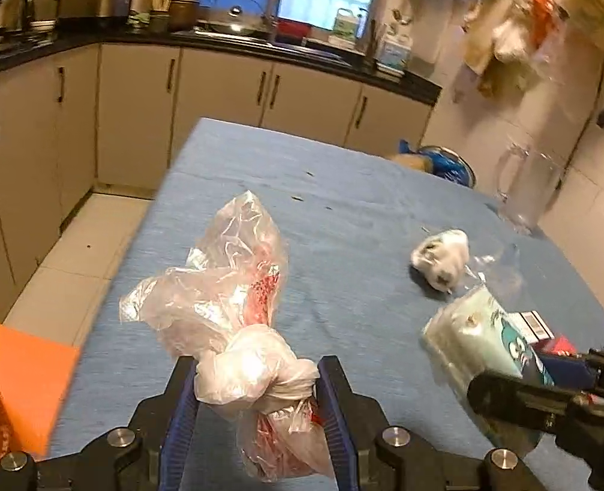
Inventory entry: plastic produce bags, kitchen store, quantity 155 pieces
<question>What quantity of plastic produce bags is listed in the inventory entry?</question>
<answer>155 pieces</answer>
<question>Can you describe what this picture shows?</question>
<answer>A gripper is at a knotted clear plastic bag over a blue-covered table in a kitchen, with other small items on the table and cabinets behind it.</answer>
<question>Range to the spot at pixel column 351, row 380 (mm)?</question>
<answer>I'd say 231 millimetres.</answer>
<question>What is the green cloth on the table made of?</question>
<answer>The table's covering is blue, not green; its material isn't clear.</answer>
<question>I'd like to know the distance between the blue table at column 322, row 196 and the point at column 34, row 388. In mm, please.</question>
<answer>Around 407 millimetres, point to point.</answer>
